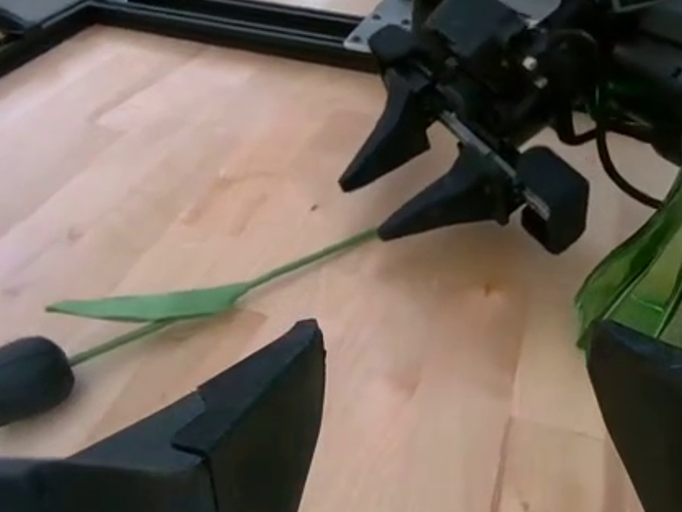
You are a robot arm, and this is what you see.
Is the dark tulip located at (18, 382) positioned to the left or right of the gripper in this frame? Left
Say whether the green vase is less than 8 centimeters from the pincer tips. No
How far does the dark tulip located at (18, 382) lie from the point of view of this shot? Approx. 23.2 centimeters
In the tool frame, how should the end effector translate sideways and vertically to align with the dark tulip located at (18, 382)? 18.2 centimeters left / 7.5 centimeters down
